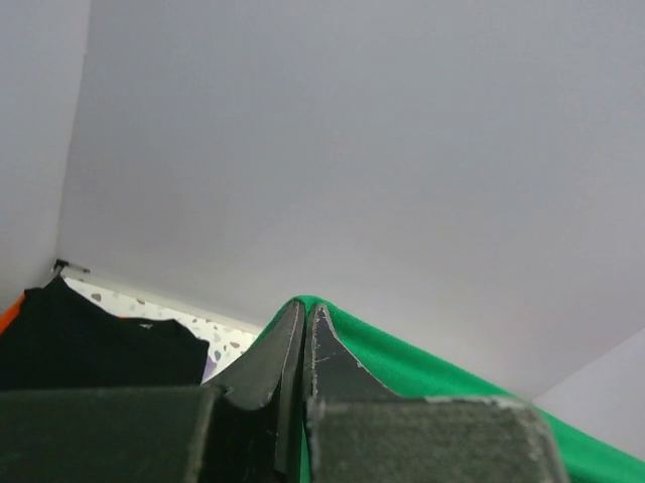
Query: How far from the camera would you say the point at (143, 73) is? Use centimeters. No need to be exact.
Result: 53
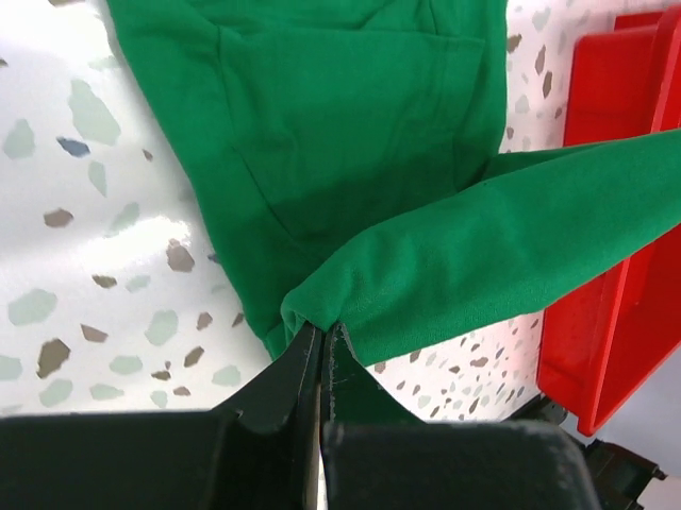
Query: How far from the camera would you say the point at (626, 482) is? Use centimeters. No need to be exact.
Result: 43
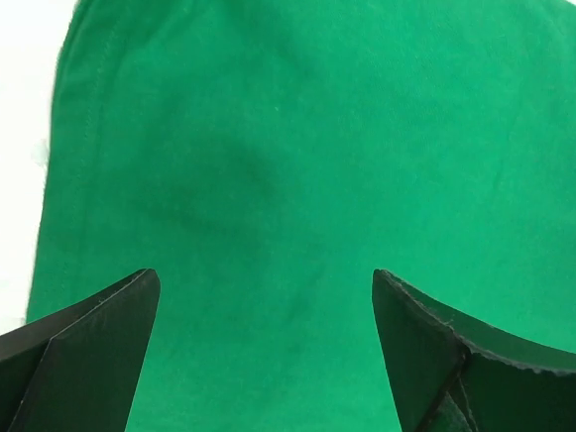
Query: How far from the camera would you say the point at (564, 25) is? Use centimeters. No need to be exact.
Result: 27
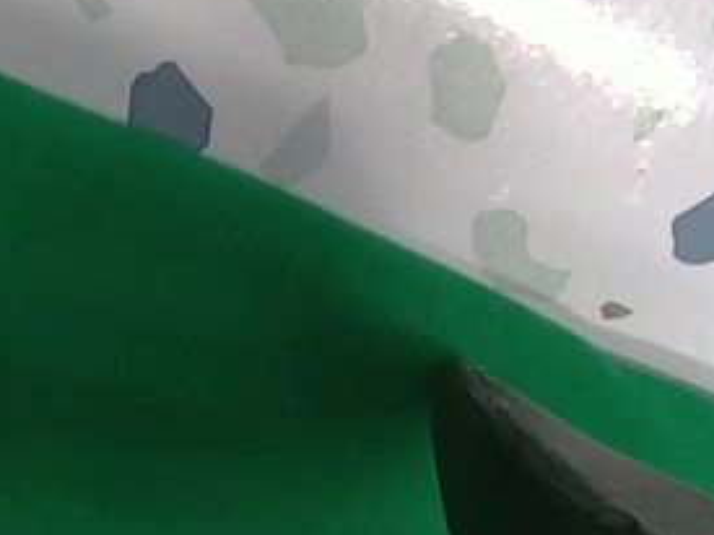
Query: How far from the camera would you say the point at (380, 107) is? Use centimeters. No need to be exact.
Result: 15
